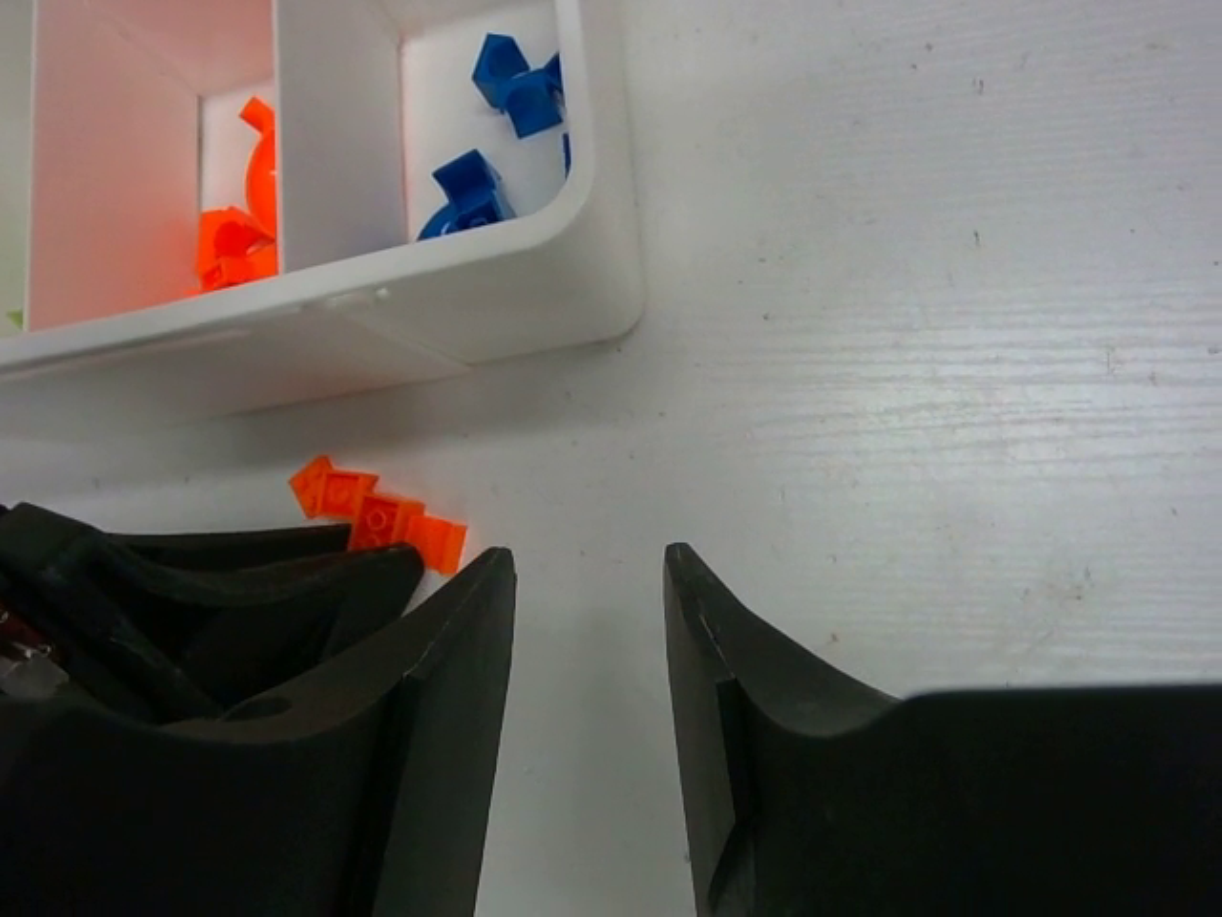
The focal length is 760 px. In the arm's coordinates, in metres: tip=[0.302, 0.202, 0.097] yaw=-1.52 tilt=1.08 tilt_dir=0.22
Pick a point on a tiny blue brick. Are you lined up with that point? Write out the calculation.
Tiny blue brick: at (499, 62)
Spot straight below the gripper: (674, 573)
Gap right in the picture ≈ -0.046 m
Gap up in the picture ≈ 0.160 m
Picture right, in the arm's axes = (cos(yaw), sin(yaw)) = (cos(-1.52), sin(-1.52)) = (0.051, -0.999)
Picture up, in the arm's axes = (-sin(yaw), cos(yaw)) = (0.999, 0.051)
Move = gap right * picture right + gap up * picture up = -0.046 * (0.051, -0.999) + 0.160 * (0.999, 0.051) = (0.157, 0.054) m
Target = tip + move = (0.302, 0.202) + (0.157, 0.054) = (0.459, 0.256) m
Distance to move = sqrt(0.157^2 + 0.054^2) = 0.166 m
Lined up (within 0.02 m)? 0.166 >= 0.02, so no
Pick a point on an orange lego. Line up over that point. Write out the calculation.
Orange lego: at (308, 482)
Spot straight below the gripper: (674, 573)
Gap right in the picture ≈ -0.125 m
Gap up in the picture ≈ 0.033 m
Picture right, in the arm's axes = (cos(yaw), sin(yaw)) = (cos(-1.52), sin(-1.52)) = (0.051, -0.999)
Picture up, in the arm's axes = (-sin(yaw), cos(yaw)) = (0.999, 0.051)
Move = gap right * picture right + gap up * picture up = -0.125 * (0.051, -0.999) + 0.033 * (0.999, 0.051) = (0.027, 0.127) m
Target = tip + move = (0.302, 0.202) + (0.027, 0.127) = (0.329, 0.329) m
Distance to move = sqrt(0.027^2 + 0.127^2) = 0.130 m
Lined up before the move (within 0.02 m)? 0.130 >= 0.02, so no
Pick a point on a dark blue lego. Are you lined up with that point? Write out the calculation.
Dark blue lego: at (468, 180)
Spot straight below the gripper: (674, 573)
Gap right in the picture ≈ -0.054 m
Gap up in the picture ≈ 0.118 m
Picture right, in the arm's axes = (cos(yaw), sin(yaw)) = (cos(-1.52), sin(-1.52)) = (0.051, -0.999)
Picture up, in the arm's axes = (-sin(yaw), cos(yaw)) = (0.999, 0.051)
Move = gap right * picture right + gap up * picture up = -0.054 * (0.051, -0.999) + 0.118 * (0.999, 0.051) = (0.115, 0.060) m
Target = tip + move = (0.302, 0.202) + (0.115, 0.060) = (0.417, 0.262) m
Distance to move = sqrt(0.115^2 + 0.060^2) = 0.130 m
Lined up (within 0.02 m)? 0.130 >= 0.02, so no
